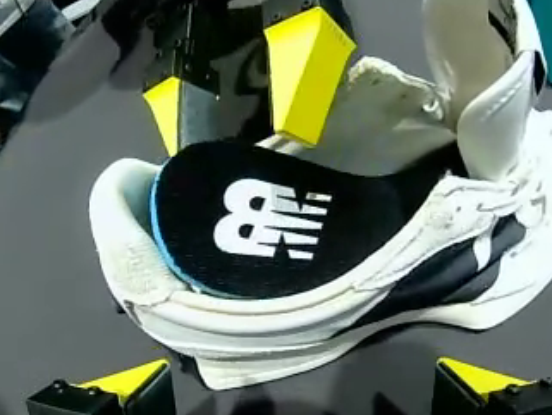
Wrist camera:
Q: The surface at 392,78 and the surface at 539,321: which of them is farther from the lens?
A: The surface at 539,321.
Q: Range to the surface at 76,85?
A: 0.376 m.
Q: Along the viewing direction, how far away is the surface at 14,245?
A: 0.256 m.
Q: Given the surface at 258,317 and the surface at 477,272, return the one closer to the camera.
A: The surface at 258,317.
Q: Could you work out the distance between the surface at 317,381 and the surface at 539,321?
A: 0.141 m.
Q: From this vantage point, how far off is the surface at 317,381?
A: 0.177 m.
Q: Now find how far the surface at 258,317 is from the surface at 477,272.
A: 0.096 m.
